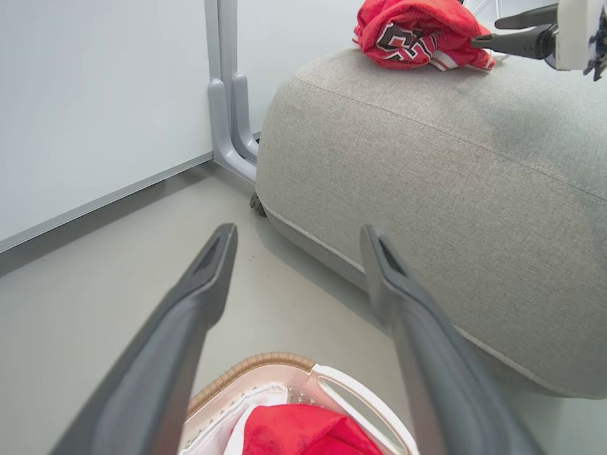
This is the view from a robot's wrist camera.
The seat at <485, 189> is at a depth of 33.4 cm.
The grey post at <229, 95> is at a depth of 73.1 cm.
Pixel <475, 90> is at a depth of 38.8 cm.
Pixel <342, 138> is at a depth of 41.1 cm.
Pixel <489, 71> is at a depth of 42.4 cm.
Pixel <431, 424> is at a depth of 6.0 cm.
